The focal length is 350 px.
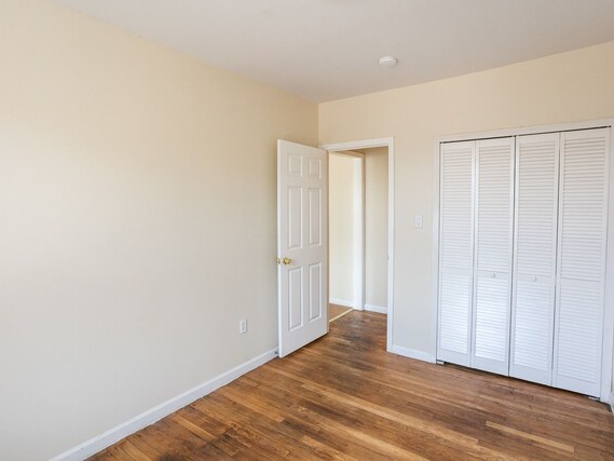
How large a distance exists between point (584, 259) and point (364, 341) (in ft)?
6.89

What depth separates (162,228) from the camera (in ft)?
7.96

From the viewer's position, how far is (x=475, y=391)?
8.70 ft

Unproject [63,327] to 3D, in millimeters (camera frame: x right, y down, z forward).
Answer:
(-1326, 529, 1976)

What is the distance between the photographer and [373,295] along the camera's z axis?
4768 mm

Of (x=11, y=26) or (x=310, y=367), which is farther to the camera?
(x=310, y=367)

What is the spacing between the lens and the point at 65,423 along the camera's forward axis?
1995mm

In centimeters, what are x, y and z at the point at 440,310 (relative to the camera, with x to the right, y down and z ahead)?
(120, 72, 312)

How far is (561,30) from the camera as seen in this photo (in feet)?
7.04

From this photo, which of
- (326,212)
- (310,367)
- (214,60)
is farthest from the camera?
(326,212)

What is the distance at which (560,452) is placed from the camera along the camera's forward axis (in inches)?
77.0

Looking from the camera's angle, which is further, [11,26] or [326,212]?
[326,212]

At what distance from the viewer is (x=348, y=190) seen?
487 centimetres

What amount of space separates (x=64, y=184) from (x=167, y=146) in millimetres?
687

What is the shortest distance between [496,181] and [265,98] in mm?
2092

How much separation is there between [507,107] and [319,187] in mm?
1779

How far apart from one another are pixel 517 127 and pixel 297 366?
2.69 metres

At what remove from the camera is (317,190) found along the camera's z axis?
11.7ft

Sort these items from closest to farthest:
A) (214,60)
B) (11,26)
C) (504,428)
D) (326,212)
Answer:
(11,26) < (504,428) < (214,60) < (326,212)

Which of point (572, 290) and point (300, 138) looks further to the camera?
point (300, 138)

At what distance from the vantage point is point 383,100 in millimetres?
3348

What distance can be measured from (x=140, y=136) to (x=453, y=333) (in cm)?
289

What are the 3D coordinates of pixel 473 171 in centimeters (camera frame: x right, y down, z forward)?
(139, -50, 289)
